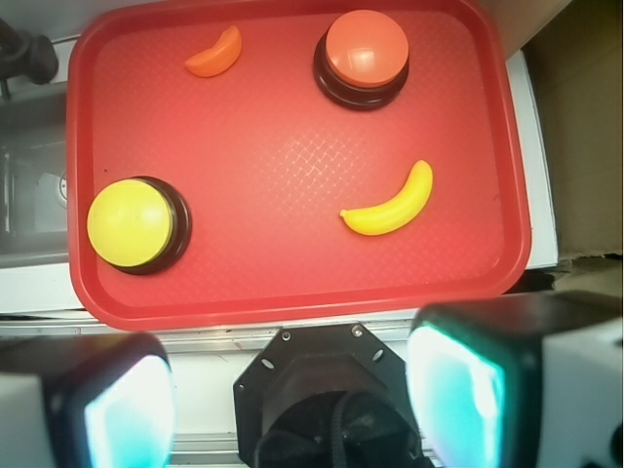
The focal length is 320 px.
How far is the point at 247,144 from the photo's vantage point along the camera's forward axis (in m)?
0.299

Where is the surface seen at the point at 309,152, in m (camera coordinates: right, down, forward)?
(0.012, -0.080, 0.299)

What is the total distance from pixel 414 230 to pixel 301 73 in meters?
0.183

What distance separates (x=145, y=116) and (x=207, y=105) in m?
0.060

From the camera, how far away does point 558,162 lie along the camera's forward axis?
0.291m

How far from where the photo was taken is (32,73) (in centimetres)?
29.5

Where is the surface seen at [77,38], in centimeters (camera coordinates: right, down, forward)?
(-22.9, -20.9, 30.9)

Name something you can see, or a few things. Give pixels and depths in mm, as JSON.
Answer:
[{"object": "banana", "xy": [393, 205], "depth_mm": 284}]

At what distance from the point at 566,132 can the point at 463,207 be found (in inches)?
4.77

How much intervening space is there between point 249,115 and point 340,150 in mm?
92

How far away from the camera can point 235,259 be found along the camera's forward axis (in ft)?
0.958

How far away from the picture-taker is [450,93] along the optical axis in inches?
11.95

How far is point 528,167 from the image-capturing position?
0.299 m

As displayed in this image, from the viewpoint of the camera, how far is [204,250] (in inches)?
11.50

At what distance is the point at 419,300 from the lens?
279mm
